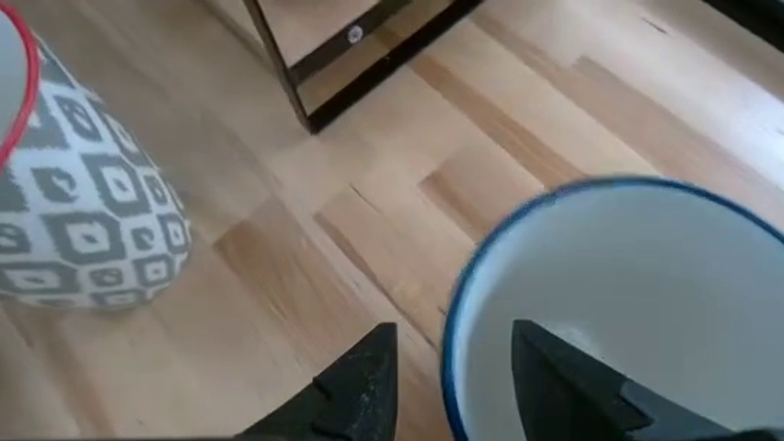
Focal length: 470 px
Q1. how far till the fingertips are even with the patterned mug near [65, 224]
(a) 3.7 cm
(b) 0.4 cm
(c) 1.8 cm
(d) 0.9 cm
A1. a

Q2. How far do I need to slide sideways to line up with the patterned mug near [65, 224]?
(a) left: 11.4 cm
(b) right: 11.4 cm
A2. a

